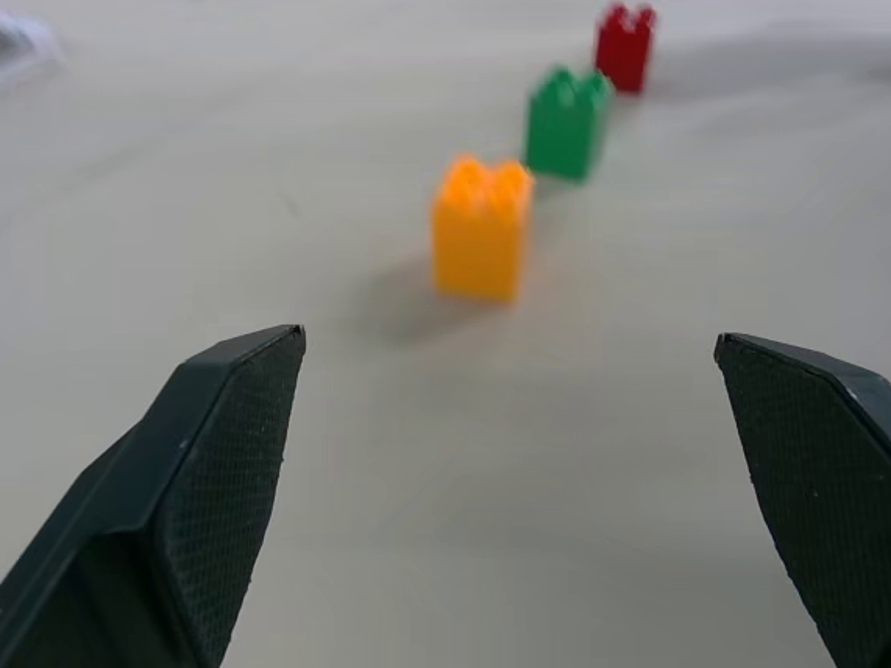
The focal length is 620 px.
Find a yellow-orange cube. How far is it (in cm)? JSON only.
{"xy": [484, 203], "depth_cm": 20.2}
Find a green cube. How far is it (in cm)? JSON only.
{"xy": [567, 125], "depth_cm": 27.3}
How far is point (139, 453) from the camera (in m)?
0.062
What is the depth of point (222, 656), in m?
0.069
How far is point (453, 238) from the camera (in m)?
0.210
